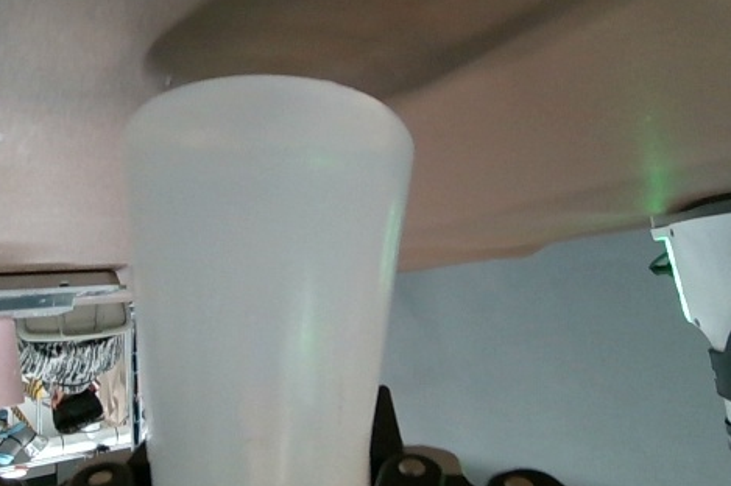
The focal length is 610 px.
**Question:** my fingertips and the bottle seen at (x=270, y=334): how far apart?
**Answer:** around 65 millimeters

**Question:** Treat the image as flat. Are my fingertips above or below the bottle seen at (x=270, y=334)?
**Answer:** below

